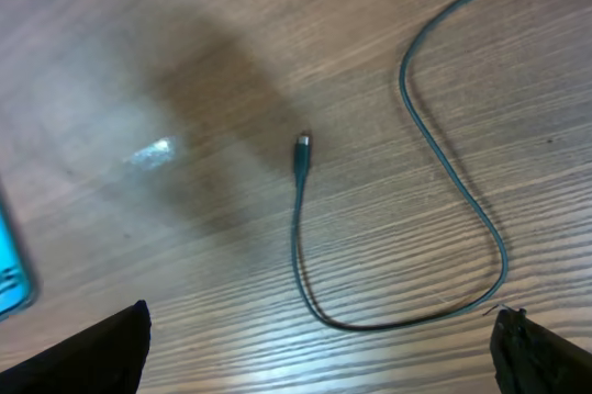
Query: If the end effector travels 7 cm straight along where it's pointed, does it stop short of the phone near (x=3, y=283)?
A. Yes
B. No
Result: B
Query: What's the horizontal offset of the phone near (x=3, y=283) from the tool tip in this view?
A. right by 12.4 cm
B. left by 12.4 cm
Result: B
